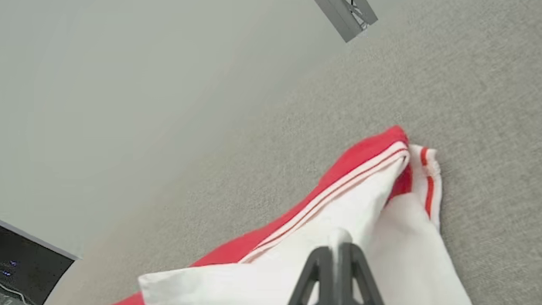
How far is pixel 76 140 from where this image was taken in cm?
89.8

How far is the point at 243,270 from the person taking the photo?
17.3cm

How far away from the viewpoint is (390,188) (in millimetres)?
165

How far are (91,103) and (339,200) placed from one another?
77.3 centimetres

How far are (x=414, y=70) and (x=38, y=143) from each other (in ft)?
2.899

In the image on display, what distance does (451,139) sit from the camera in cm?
19.3

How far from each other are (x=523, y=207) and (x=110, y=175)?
0.934 m

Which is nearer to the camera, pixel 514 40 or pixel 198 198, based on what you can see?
pixel 514 40

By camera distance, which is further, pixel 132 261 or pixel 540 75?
pixel 132 261

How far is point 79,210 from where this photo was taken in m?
1.031

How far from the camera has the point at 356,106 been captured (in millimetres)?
287

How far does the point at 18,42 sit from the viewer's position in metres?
0.783

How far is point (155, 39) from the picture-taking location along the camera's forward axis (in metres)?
0.747

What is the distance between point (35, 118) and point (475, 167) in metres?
0.910

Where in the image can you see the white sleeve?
(338, 235)

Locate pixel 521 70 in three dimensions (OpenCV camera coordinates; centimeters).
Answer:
(12.8, -4.3, 18.9)

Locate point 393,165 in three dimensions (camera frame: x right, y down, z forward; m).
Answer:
(0.056, 0.005, 0.171)

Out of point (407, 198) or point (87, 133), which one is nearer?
point (407, 198)
